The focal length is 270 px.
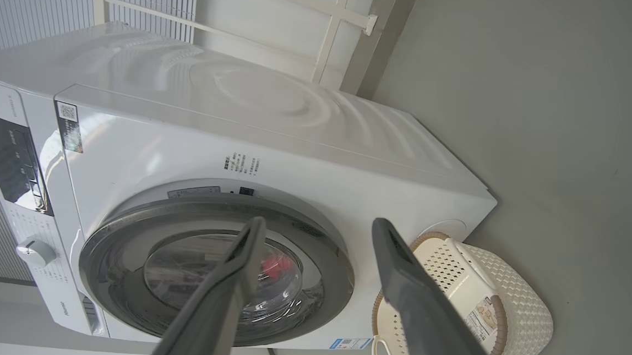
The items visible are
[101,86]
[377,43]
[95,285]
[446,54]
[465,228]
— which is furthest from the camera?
[377,43]

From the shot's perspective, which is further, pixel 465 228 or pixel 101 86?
pixel 465 228

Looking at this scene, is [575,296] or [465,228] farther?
[465,228]

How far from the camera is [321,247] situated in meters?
0.42

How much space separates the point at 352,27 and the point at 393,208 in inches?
33.98

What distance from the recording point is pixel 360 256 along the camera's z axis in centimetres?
53.2

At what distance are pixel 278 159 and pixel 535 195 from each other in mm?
431

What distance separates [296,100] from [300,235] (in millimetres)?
286

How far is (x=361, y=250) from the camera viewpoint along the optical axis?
522 mm

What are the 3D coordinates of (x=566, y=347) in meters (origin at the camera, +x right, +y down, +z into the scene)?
(0.353, 0.238, 0.367)

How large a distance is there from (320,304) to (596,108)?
0.56m

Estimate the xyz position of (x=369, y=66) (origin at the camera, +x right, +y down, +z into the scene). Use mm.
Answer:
(194, -405, 996)

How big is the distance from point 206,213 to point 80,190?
0.618ft

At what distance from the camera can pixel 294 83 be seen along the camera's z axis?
64.0cm

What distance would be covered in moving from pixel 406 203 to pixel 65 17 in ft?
4.05

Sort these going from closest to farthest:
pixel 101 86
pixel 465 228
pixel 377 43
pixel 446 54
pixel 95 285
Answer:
pixel 101 86
pixel 95 285
pixel 465 228
pixel 446 54
pixel 377 43

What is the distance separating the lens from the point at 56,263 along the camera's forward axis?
44.8cm

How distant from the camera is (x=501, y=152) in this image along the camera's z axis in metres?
0.53

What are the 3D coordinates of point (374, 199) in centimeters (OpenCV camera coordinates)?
(9.5, 3.7, 44.6)

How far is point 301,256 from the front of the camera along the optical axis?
44.4cm

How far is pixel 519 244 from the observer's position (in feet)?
1.52

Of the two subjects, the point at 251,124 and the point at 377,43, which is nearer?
the point at 251,124

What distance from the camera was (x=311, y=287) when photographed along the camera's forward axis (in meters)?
0.51
